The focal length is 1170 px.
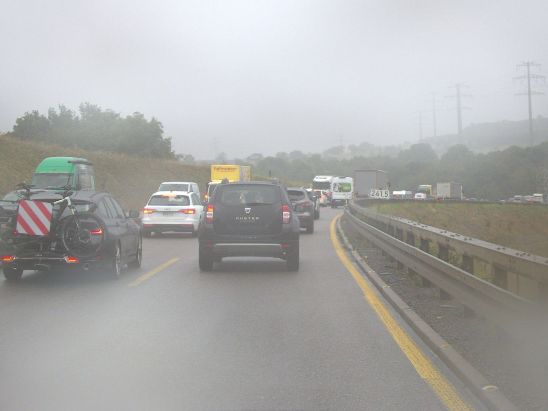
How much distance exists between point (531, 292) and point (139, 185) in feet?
36.2

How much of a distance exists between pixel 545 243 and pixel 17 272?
11494 millimetres

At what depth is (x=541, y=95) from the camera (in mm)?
6751

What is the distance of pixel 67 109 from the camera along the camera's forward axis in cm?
1705

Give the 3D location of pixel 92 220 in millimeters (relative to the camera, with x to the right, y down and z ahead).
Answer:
(-2641, 216, 17123)

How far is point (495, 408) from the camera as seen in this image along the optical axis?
6.74 m

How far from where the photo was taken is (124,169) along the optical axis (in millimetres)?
17172

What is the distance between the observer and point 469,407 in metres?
8.15

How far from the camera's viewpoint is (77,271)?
1704cm

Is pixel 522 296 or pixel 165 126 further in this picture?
pixel 165 126

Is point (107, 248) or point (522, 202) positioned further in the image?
point (107, 248)

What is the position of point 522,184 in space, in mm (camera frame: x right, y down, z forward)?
(1434, -120, 6757)

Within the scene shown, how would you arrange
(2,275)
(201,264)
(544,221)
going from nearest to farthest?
(544,221), (2,275), (201,264)

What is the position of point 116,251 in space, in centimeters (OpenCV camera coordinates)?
(-230, 68, 1719)

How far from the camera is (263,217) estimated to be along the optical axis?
65.7 feet

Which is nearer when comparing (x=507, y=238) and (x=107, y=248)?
(x=507, y=238)

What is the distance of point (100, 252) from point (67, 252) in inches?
20.3

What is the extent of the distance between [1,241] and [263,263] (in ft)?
16.3

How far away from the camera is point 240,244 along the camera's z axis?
20.1 metres

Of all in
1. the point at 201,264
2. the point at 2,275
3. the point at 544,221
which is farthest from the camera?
the point at 201,264

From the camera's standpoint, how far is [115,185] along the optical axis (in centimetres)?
1720

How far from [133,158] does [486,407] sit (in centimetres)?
1105

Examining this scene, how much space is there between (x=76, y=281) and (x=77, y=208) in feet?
3.63
